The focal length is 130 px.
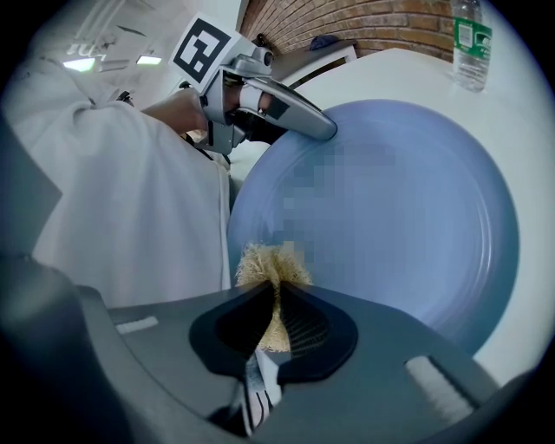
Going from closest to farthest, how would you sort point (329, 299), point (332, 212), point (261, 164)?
1. point (329, 299)
2. point (332, 212)
3. point (261, 164)

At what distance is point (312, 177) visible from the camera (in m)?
0.140

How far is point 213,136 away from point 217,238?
0.432ft

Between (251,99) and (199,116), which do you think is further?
(199,116)

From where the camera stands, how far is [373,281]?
85 mm

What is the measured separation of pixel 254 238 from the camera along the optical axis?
5.80 inches

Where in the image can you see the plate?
[408,217]

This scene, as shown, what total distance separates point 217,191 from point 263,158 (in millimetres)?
72

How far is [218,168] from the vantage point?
183 mm

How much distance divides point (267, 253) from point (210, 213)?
0.259 feet

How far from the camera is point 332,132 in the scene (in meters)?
0.121

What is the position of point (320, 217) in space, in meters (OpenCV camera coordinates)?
(0.042, -0.001, 0.125)

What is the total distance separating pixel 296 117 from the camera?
0.364 ft

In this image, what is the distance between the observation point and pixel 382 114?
91mm

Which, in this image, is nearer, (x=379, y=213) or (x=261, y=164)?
(x=379, y=213)

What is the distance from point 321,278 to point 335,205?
71 mm

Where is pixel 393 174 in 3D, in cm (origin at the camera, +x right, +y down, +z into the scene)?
(10.6, -4.0, 9.4)

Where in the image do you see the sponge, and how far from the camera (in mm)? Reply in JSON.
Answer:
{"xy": [272, 265], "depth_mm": 120}

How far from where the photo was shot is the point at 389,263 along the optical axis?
0.082 metres
